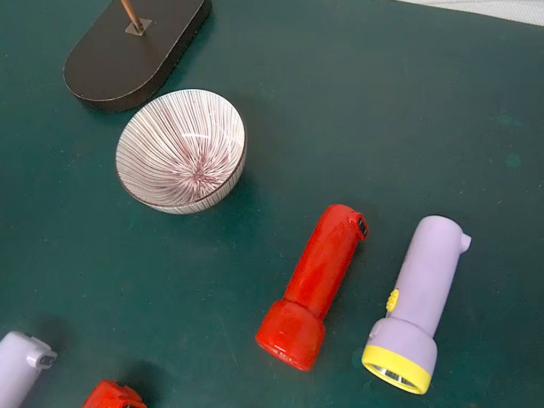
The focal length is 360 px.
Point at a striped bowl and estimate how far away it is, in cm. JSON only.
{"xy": [180, 154], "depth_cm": 34.8}
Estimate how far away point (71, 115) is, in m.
0.418
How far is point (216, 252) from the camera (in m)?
0.328
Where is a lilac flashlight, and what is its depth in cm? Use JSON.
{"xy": [398, 356], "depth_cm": 23.6}
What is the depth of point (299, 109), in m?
0.386
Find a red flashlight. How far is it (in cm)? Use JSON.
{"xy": [290, 334], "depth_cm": 25.3}
